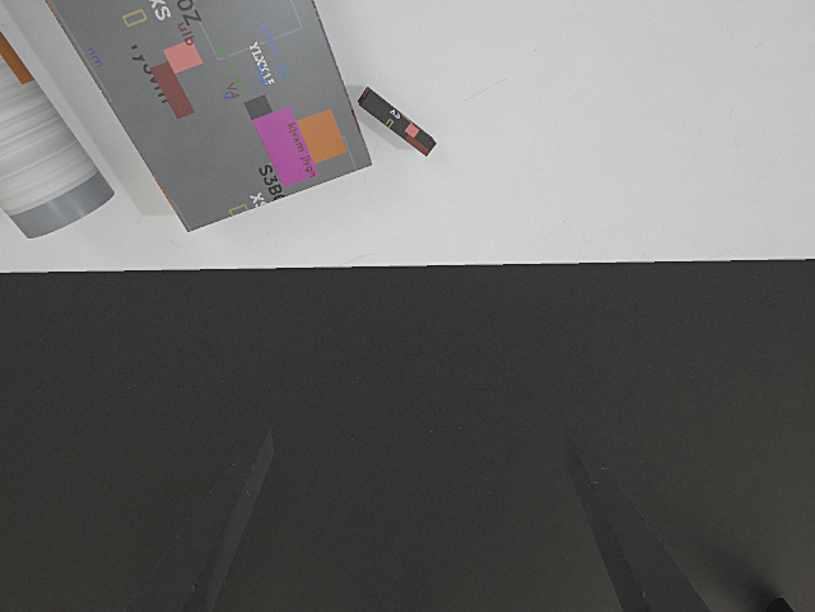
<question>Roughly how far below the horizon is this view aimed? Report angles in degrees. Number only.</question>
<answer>57</answer>
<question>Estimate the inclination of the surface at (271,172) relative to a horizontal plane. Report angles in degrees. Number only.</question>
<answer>0</answer>
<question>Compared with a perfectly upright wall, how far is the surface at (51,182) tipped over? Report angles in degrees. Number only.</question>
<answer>56</answer>
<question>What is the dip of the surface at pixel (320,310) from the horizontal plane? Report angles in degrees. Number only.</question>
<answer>0</answer>
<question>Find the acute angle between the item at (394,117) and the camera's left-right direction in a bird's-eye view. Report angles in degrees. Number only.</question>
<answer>38</answer>
